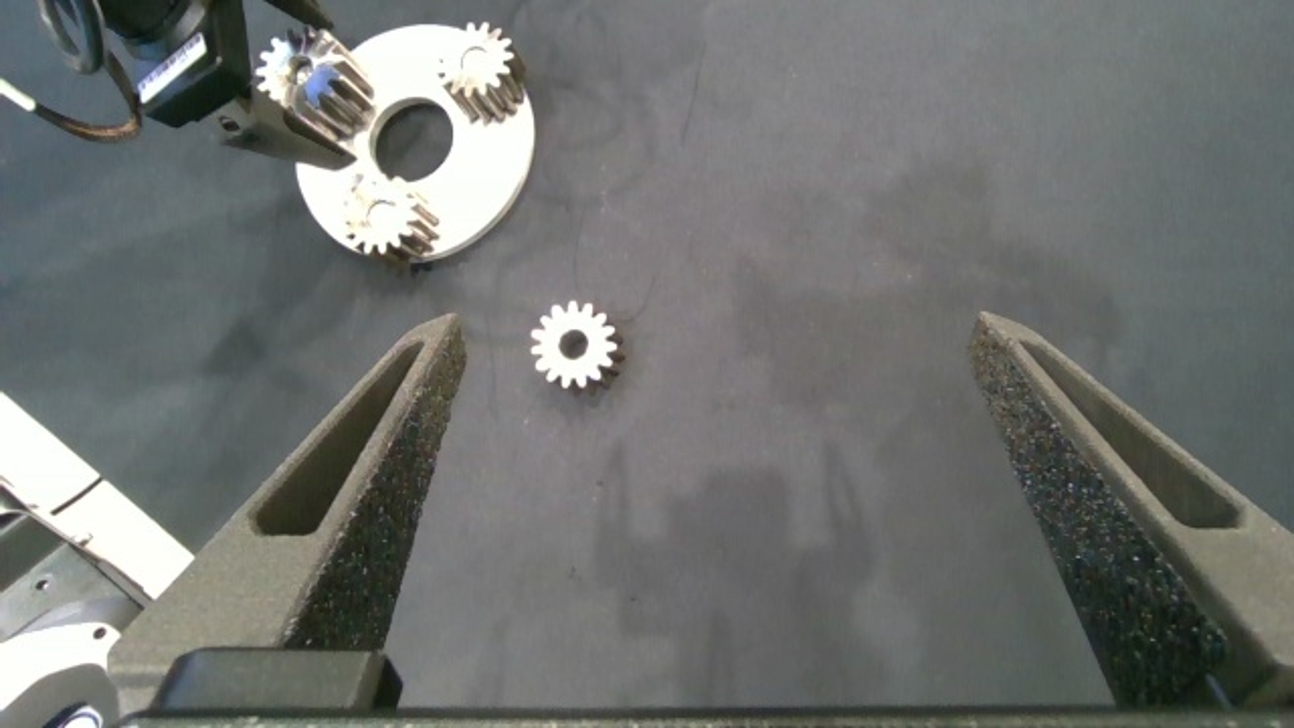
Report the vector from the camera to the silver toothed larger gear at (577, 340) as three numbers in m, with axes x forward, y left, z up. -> (0.322, 0.038, 0.012)
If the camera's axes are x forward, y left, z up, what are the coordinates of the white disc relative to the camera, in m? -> (0.354, 0.100, 0.094)
